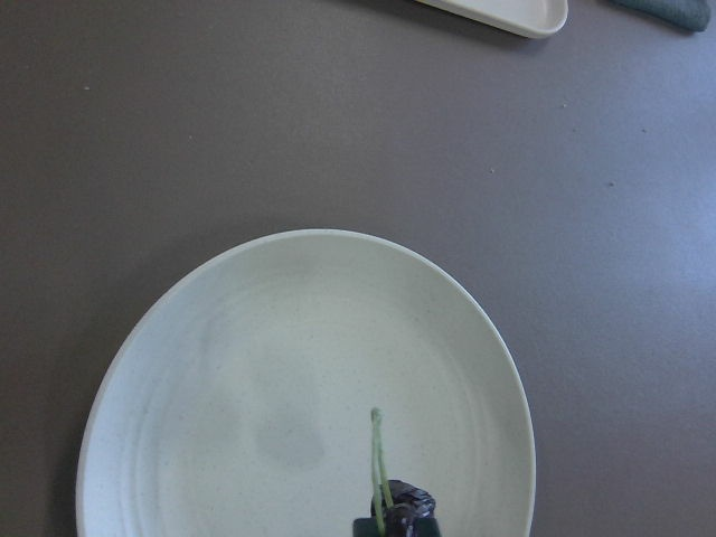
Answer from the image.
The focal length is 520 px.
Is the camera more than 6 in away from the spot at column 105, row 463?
yes
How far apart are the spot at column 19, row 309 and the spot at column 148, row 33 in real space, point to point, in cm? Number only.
14.3
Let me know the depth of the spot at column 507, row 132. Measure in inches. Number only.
13.0
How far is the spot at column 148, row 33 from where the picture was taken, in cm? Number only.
25.3
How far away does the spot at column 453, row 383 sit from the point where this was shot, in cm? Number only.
26.6
